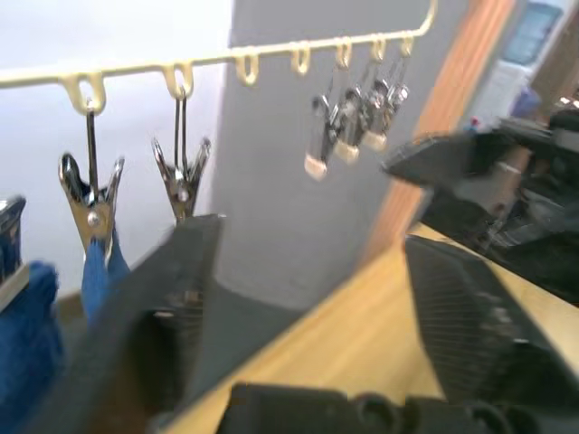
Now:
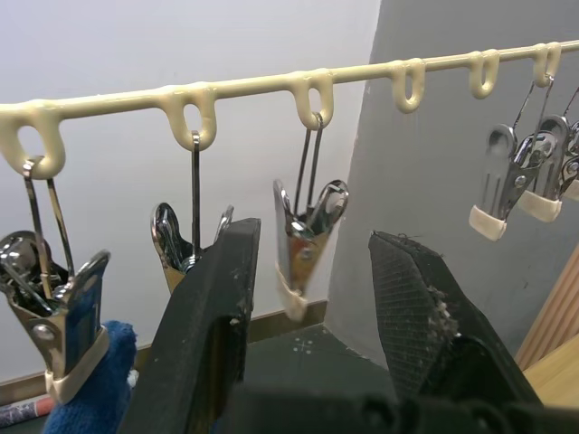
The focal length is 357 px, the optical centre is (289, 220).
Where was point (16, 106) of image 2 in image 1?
out of view
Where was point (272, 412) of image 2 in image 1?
on the gripper
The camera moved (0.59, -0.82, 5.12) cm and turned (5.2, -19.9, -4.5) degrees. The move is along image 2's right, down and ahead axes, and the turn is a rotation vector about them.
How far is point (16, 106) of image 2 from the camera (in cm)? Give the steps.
Match in image 1: out of view, so can't triangulate
Depth ≈ 11.1 cm
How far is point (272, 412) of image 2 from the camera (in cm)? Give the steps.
Match in image 1: it moves with the camera, so can't triangulate
Depth ≈ 4.8 cm
